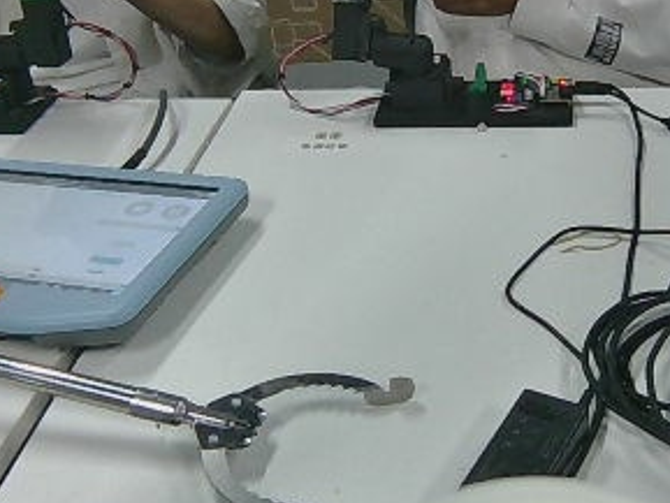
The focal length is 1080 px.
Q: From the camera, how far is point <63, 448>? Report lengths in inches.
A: That's 29.0in.
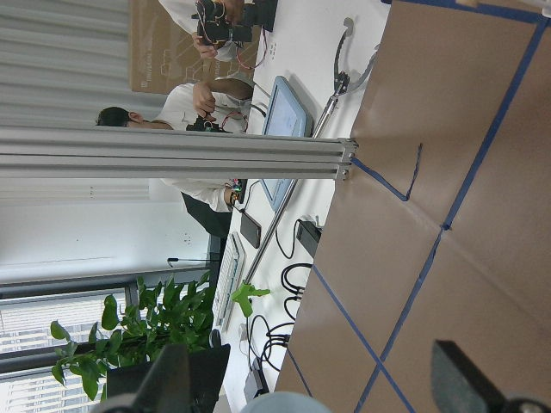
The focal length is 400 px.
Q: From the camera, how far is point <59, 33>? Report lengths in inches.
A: That's 112.4in.
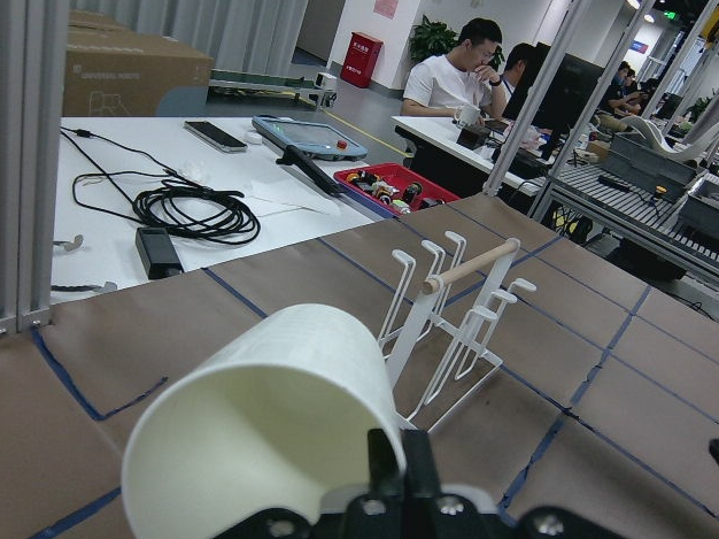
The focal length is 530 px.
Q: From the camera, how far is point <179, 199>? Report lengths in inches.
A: That's 40.4in.
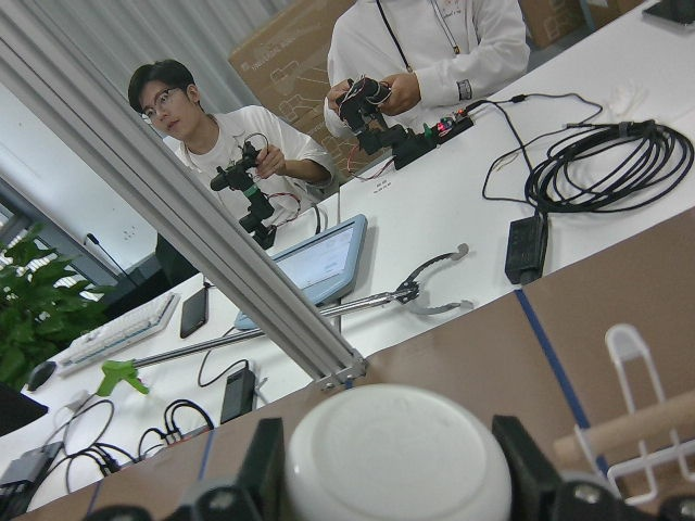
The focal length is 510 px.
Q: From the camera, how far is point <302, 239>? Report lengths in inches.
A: That's 47.1in.
